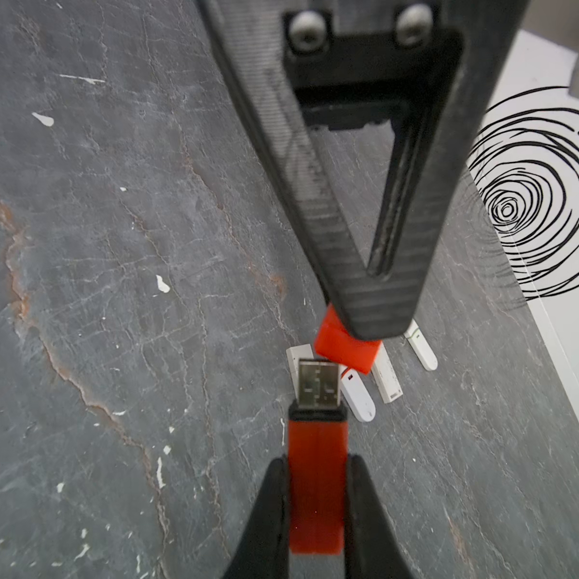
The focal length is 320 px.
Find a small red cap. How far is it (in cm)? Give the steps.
Position in the image: (354, 352)
Endpoints: (320, 327), (377, 352)
Apparent span = sqrt((377 - 320)**2 + (352 - 327)**2) = 62 px
Real span ~ 1.7 cm
Distance from the camera = focal length * real span / apparent span = 320 * 1.7 / 62 = 8.8 cm
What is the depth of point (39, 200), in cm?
18.1
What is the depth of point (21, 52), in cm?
20.4
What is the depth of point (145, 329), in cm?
18.8
